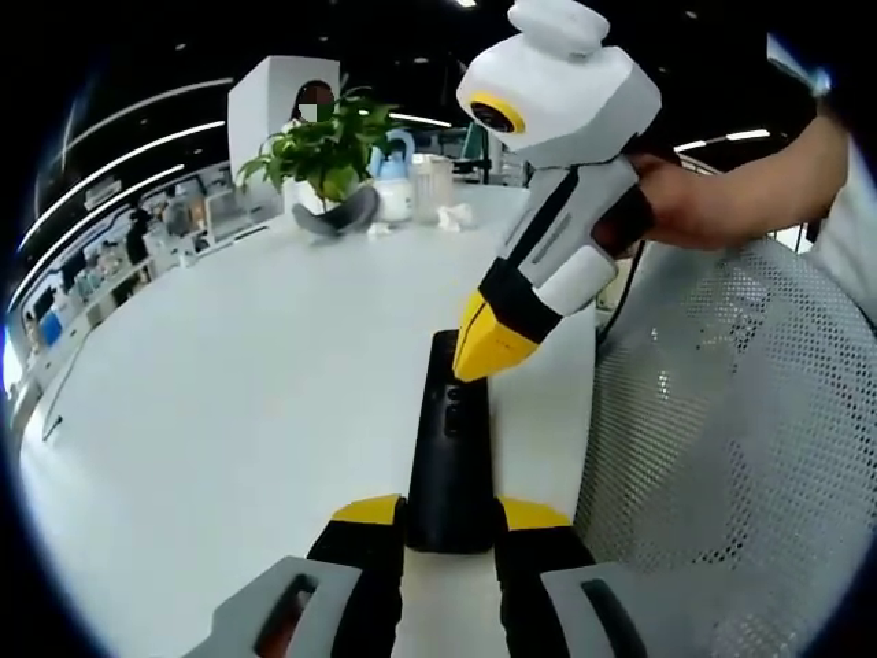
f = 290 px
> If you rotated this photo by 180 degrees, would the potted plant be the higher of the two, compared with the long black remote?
no
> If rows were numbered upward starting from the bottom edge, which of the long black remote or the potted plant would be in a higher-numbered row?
the potted plant
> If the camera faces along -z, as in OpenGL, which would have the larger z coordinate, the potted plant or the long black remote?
the long black remote
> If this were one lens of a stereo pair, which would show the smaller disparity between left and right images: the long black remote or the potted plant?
the potted plant
